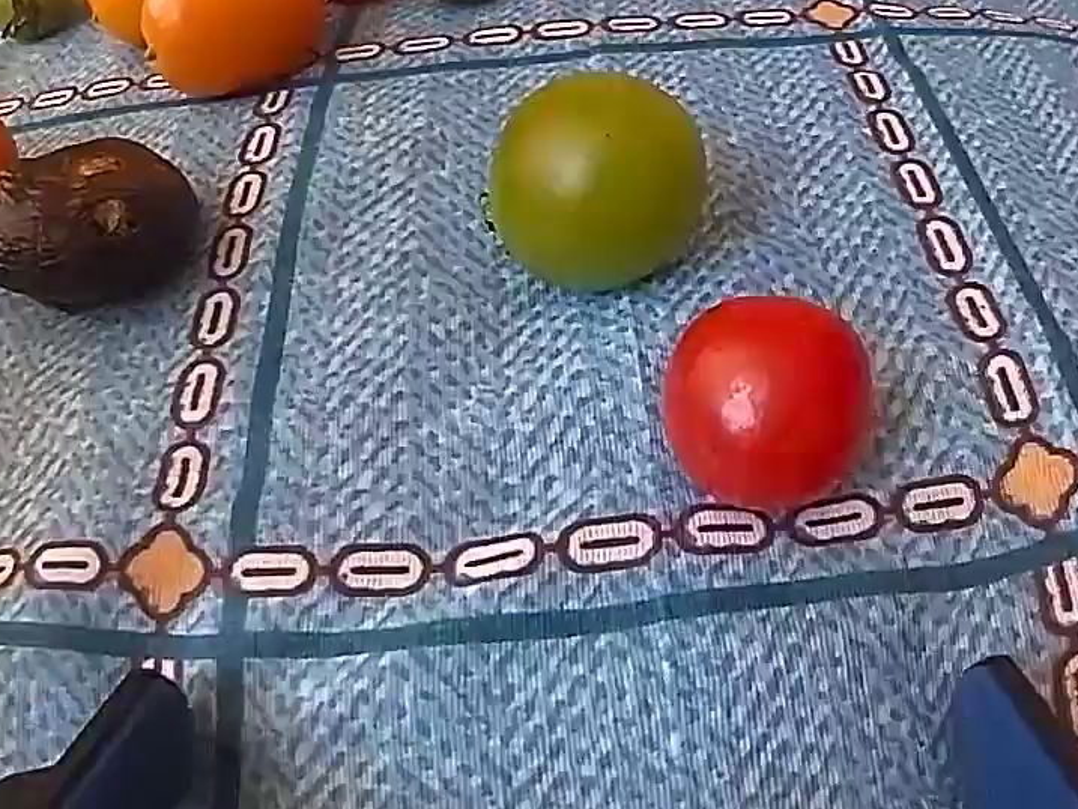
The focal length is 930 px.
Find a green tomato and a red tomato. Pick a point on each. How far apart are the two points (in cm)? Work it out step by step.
Green tomato: pixel (597, 179), depth ≈ 13.0 cm
Red tomato: pixel (767, 400), depth ≈ 11.1 cm
Gap across the image ≈ 3.7 cm
Depth gap = 13.0 − 11.1 = 1.9 cm
Total distance = √(gap across the image² + depth gap²) = √(3.7² + 1.9²) = 4.2 cm
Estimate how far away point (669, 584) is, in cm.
11.8
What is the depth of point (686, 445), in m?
0.12
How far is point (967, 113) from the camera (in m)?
0.17
